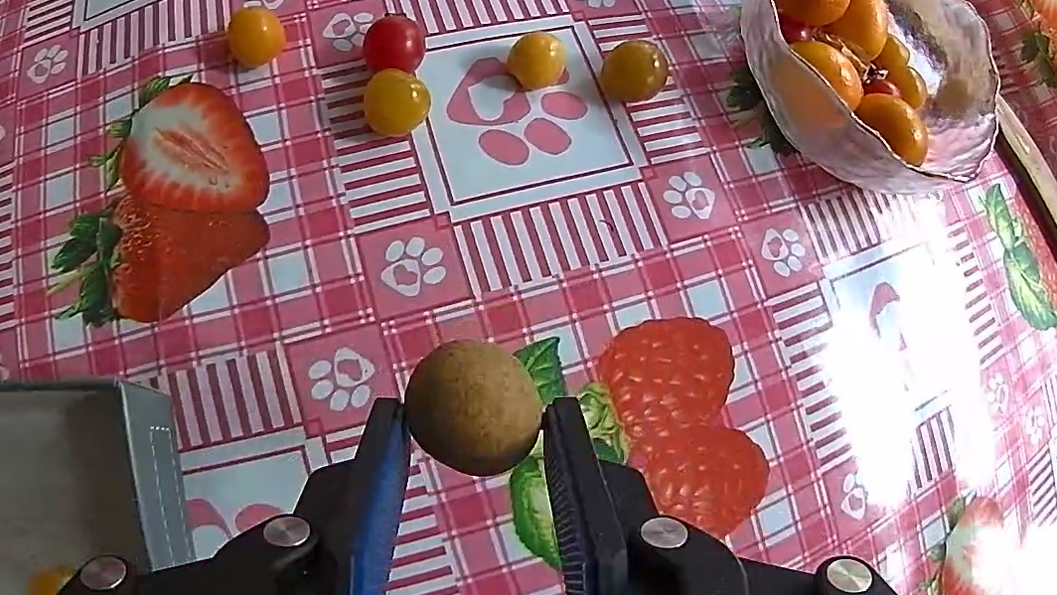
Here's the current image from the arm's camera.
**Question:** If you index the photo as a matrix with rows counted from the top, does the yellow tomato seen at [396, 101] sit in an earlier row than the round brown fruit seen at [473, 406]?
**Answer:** Yes

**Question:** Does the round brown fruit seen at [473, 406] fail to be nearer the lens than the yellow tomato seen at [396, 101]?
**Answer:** No

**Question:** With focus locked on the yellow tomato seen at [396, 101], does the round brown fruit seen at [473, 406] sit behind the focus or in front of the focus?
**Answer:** In front of the focus

